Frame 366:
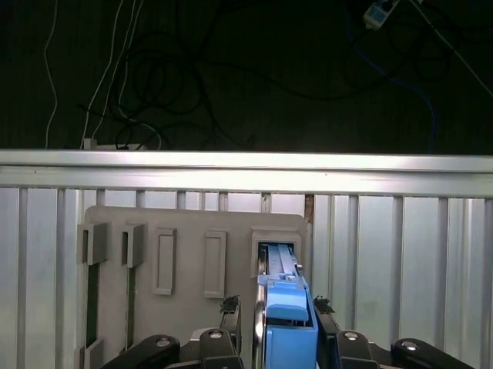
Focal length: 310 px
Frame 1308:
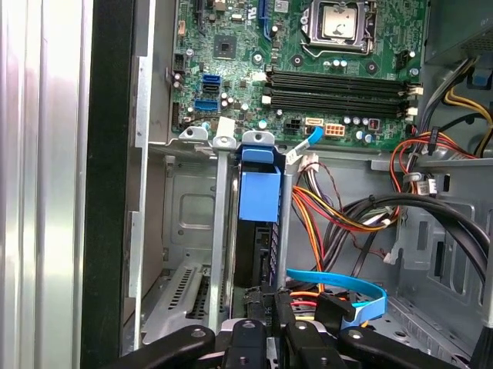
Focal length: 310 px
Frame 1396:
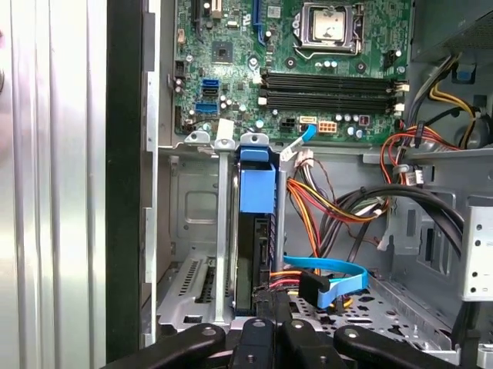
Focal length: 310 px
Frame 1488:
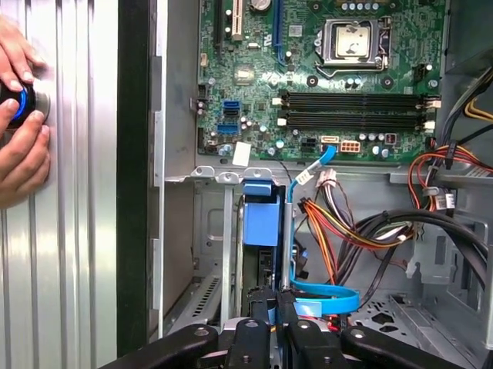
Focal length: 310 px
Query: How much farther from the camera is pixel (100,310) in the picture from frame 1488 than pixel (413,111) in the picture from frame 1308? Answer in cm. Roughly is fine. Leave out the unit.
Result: 9
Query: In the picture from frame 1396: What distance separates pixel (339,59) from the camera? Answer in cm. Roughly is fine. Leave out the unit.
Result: 33
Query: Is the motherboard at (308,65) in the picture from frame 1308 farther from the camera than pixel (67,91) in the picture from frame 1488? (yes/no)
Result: No.
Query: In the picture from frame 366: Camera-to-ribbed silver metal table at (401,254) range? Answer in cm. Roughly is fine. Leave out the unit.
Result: 28
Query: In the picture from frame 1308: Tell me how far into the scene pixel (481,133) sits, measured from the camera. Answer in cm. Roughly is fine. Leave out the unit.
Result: 33
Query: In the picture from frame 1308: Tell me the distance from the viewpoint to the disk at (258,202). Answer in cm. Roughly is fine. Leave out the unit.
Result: 17
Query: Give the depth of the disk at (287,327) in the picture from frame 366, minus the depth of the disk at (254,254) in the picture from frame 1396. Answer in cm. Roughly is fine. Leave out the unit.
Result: -7
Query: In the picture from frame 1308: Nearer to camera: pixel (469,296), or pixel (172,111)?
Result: pixel (469,296)
